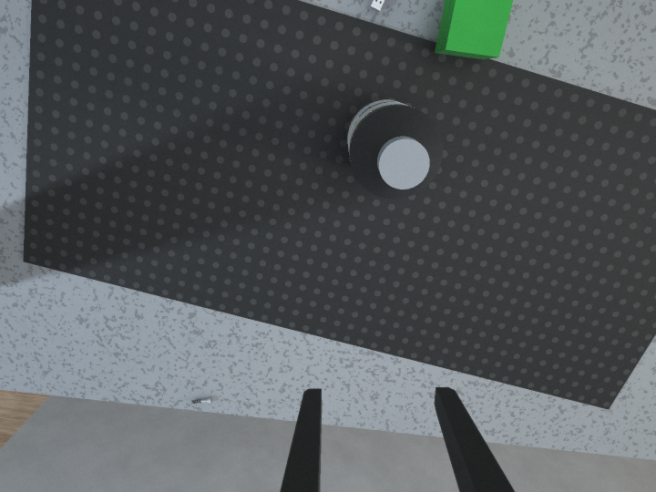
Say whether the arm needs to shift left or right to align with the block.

Right

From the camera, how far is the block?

Approx. 32.1 cm

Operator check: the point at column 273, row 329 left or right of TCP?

Left

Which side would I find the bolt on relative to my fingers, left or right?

Left

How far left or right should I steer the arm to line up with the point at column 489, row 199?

13.5 cm to the right

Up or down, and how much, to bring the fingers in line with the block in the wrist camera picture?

10.4 cm up

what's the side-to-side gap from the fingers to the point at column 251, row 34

7.6 cm to the left

